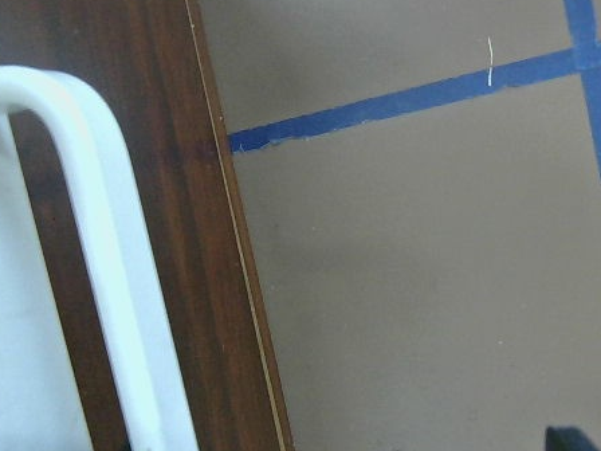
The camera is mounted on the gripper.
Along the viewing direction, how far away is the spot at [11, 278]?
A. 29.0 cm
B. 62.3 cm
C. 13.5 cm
C

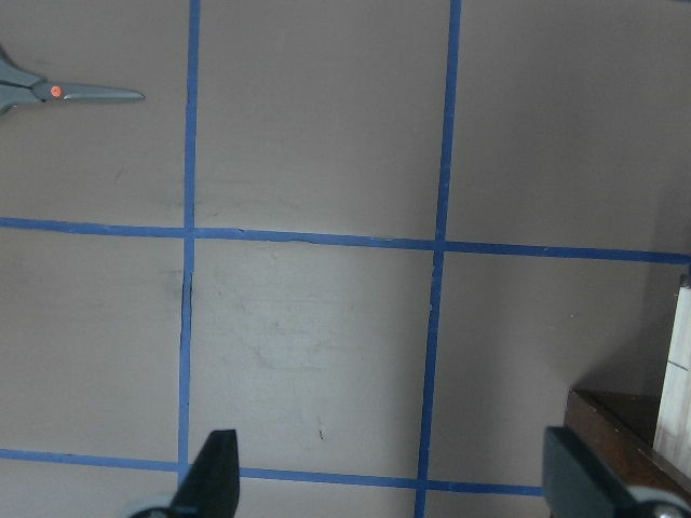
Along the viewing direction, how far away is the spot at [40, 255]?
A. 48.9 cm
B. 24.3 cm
A

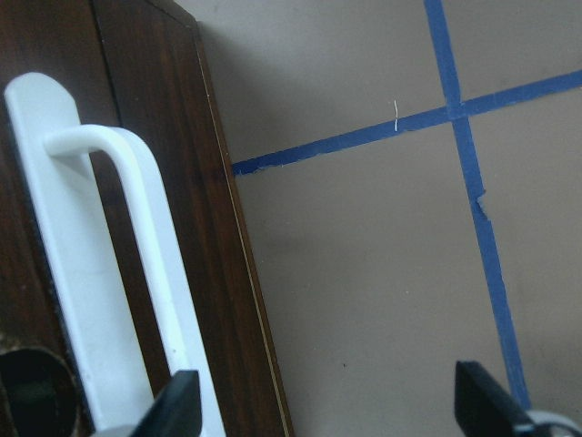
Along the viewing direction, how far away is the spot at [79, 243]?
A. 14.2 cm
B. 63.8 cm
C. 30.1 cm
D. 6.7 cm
A

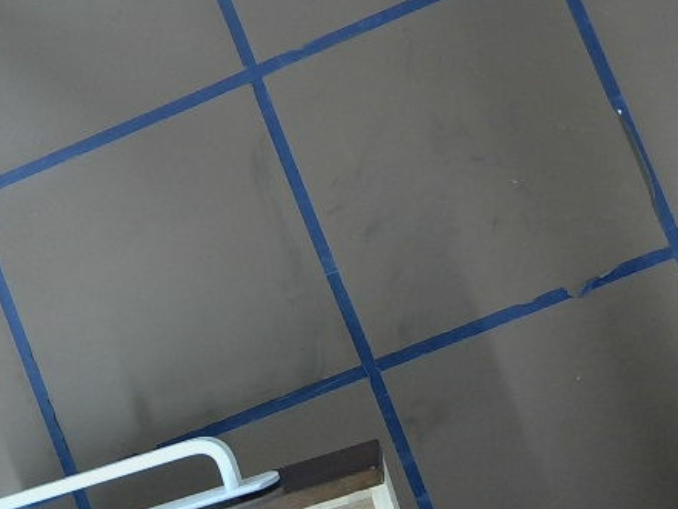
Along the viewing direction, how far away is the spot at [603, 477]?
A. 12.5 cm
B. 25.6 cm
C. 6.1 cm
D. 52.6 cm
D

